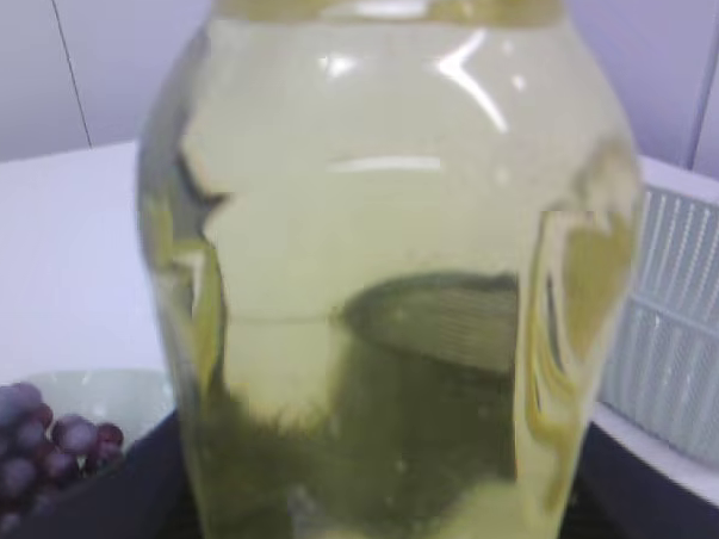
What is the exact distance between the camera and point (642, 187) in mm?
460

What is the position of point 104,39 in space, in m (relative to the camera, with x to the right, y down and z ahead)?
(-0.359, -0.323, 0.824)

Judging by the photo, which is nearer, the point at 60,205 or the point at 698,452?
the point at 698,452

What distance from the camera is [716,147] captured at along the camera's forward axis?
0.724m

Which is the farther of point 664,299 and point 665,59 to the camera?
point 665,59

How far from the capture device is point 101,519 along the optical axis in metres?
0.069

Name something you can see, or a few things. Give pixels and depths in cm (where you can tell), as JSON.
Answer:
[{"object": "pale green plate", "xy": [115, 396], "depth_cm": 33.9}, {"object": "grape", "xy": [29, 441], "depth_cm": 29.0}, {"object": "bottle", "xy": [389, 256]}]

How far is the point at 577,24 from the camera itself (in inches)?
33.57

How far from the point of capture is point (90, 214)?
658 mm

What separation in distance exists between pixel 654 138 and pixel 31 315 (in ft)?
2.511

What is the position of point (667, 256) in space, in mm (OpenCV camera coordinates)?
(238, -10, 457)

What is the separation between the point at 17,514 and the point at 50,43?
2.404ft

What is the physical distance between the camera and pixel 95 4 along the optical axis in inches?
31.51

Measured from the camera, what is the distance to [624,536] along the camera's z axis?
0.212ft

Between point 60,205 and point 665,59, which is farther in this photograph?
point 665,59

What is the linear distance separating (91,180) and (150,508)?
759 mm

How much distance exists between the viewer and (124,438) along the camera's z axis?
32.4 cm

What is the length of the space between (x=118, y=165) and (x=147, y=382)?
53.9cm
